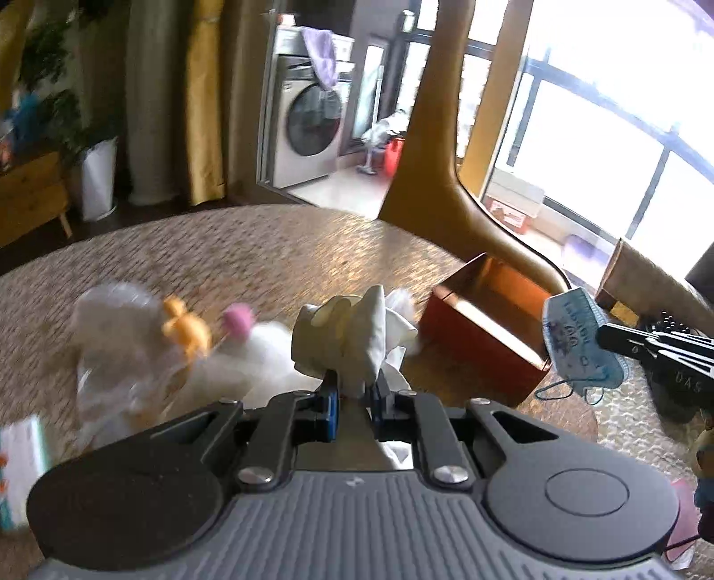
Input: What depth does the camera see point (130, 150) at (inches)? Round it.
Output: 51 inches
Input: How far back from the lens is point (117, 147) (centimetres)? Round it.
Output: 129 centimetres
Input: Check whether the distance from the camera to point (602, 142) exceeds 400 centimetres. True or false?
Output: False
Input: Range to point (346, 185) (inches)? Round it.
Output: 84 inches
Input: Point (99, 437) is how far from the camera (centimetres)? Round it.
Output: 23 centimetres
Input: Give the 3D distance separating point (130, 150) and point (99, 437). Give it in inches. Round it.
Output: 65 inches
